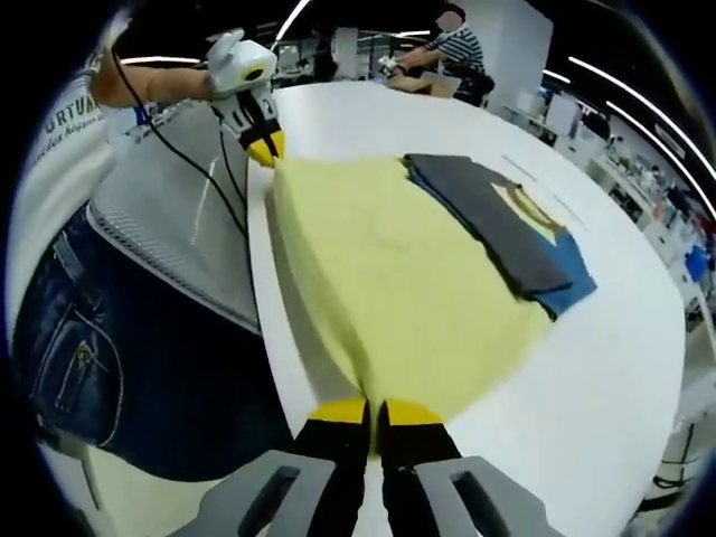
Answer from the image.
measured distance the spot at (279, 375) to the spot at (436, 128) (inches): 26.5
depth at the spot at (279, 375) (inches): 6.2
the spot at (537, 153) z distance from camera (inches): 22.2
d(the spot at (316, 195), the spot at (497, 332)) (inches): 9.8
